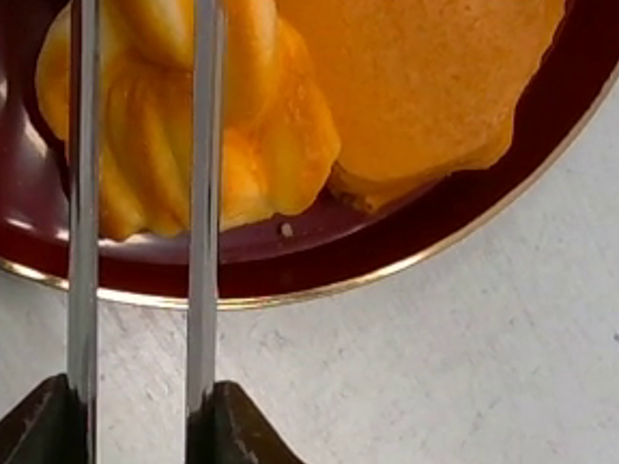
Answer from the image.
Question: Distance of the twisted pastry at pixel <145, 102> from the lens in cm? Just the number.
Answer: 20.0

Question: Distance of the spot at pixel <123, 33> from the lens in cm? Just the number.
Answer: 19.4

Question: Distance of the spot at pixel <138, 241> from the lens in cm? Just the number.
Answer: 23.0

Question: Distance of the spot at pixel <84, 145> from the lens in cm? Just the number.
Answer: 20.6

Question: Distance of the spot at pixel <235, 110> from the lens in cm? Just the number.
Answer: 20.4

